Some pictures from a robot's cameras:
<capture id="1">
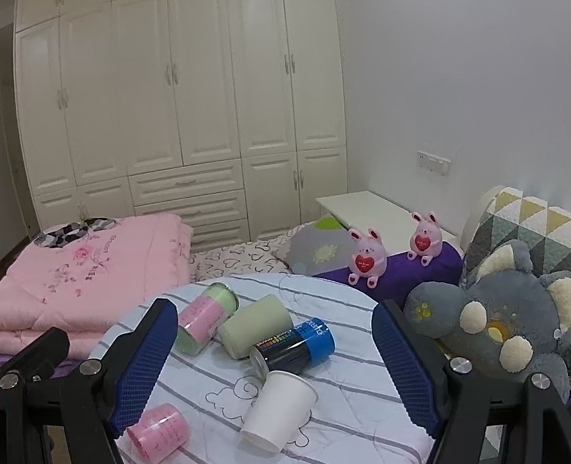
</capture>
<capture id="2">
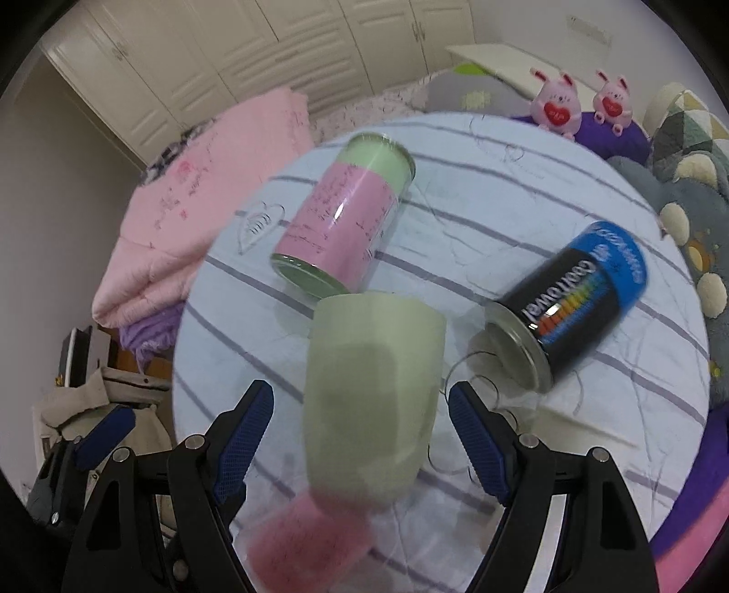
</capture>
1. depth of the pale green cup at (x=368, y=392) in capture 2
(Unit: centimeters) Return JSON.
{"result_cm": 12.5}
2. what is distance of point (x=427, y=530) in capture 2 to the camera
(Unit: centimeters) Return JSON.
{"result_cm": 13.8}
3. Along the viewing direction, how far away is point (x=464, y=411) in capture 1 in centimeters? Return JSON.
{"result_cm": 6.0}
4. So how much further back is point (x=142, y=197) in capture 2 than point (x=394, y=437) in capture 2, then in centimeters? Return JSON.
{"result_cm": 75.8}
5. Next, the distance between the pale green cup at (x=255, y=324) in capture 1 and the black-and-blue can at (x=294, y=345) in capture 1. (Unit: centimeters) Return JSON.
{"result_cm": 7.6}
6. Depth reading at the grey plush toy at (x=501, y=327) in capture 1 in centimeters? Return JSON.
{"result_cm": 64.5}
